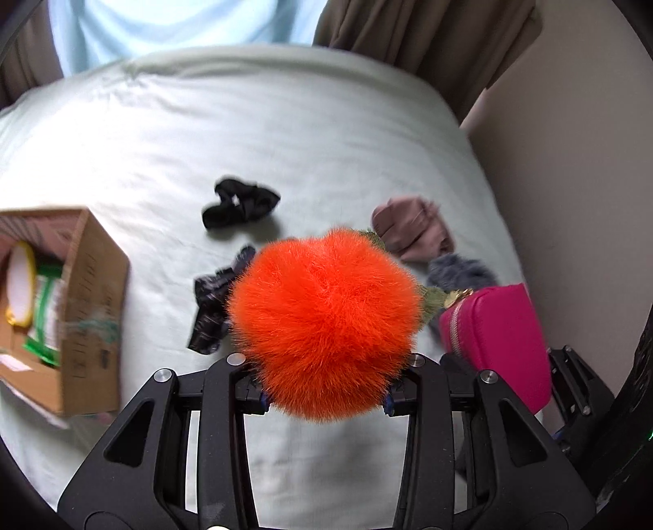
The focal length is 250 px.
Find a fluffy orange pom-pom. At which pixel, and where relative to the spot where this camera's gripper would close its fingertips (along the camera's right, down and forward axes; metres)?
(326,321), offset (0.000, -0.015, -0.060)

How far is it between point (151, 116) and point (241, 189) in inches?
10.52

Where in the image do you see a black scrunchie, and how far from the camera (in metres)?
[241, 203], 0.247 metres

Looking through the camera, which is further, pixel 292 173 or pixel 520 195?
pixel 520 195

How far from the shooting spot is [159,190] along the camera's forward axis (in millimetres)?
240

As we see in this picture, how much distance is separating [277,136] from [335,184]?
112 mm

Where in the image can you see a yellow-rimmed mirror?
(20, 285)

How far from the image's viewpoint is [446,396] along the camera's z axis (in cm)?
6.0

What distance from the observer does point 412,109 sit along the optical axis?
0.439m

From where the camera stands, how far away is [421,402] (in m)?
0.060

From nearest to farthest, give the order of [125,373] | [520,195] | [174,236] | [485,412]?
[485,412]
[125,373]
[174,236]
[520,195]

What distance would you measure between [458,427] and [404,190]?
12.48 inches

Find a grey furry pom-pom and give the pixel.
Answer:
(461, 273)

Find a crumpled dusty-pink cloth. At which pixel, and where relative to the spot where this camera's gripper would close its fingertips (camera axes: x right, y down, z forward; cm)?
(412, 232), offset (9.7, -5.8, 14.0)

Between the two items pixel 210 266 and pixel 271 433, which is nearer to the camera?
pixel 271 433

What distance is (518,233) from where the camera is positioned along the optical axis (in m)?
0.506

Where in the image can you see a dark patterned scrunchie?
(216, 301)

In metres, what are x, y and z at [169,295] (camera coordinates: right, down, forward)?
(-0.141, 0.038, 0.193)

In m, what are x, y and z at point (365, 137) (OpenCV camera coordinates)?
(0.064, -0.189, 0.377)

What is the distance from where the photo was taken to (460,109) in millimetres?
625

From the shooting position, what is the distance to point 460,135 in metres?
0.447

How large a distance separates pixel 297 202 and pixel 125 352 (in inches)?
9.64

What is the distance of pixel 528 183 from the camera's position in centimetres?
46.4
